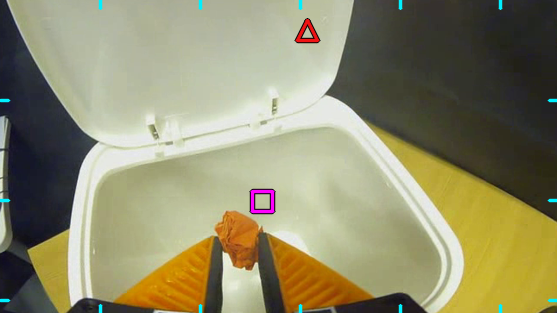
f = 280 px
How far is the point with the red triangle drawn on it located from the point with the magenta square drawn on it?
0.209 metres
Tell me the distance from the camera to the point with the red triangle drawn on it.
0.163 metres
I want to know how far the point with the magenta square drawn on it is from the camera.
0.304 metres
